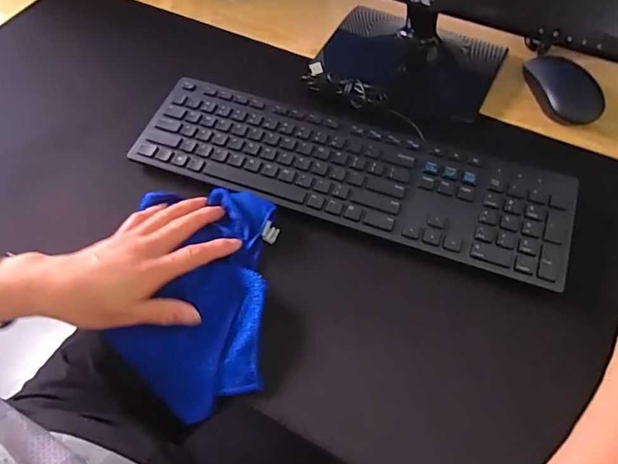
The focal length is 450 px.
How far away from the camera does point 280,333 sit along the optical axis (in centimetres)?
39.1

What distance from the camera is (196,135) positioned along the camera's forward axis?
1.581 ft

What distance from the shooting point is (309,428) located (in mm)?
353

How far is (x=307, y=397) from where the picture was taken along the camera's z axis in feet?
1.199

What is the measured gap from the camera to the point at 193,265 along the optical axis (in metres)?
0.391

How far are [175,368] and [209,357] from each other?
3.0 centimetres

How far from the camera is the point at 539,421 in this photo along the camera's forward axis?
33.8 centimetres

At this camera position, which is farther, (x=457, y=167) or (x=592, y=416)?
(x=457, y=167)

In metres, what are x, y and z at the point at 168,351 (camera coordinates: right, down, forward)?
(-0.119, 0.101, 0.373)

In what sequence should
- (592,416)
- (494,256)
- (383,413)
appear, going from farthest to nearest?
1. (494,256)
2. (383,413)
3. (592,416)

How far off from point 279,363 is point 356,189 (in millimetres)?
182

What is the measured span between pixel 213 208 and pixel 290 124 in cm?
13.0

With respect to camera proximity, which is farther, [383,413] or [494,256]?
[494,256]

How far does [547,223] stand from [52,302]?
431 millimetres

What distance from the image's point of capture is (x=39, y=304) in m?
0.343

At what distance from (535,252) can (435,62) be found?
0.871 feet

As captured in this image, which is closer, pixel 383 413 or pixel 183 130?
pixel 383 413

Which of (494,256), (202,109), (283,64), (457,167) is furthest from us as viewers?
(283,64)

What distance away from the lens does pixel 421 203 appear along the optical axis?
1.425 feet

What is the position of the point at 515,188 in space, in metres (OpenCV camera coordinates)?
(0.198, -0.042, 0.438)

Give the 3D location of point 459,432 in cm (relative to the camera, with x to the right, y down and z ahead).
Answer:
(11.5, 15.4, 34.7)

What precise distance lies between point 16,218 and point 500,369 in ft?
1.646

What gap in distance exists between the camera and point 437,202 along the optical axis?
0.435m
